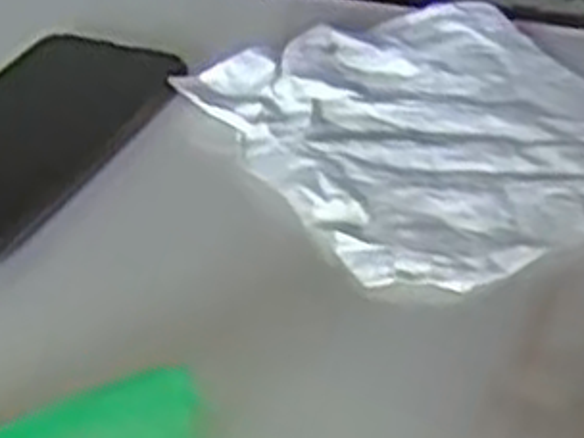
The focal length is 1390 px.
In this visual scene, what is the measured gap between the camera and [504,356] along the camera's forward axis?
17.87 inches

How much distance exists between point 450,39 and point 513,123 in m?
0.065

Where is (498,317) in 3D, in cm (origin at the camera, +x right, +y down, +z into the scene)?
(7.1, 3.4, 47.4)

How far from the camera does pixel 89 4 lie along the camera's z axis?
0.736m

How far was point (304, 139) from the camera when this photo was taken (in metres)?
0.565

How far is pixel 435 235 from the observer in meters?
0.513

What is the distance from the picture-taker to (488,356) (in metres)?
0.454

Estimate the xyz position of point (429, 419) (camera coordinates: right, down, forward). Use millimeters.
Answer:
(43, 63, 436)

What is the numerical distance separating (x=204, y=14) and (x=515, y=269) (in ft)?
0.925

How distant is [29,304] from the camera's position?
1.654ft

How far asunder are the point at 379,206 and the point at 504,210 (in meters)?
0.047

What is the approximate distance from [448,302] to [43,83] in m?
0.252

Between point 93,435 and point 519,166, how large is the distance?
0.220 m

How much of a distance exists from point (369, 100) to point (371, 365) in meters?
0.168

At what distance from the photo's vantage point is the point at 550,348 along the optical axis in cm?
45.8

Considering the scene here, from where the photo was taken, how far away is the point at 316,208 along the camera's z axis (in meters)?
0.530

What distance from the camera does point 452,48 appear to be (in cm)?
61.4

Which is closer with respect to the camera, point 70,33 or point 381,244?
point 381,244

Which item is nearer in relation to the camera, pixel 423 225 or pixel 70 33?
pixel 423 225

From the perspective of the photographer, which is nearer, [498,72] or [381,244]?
[381,244]

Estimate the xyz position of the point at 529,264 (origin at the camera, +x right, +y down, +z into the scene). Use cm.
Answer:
(8.5, 1.6, 49.5)
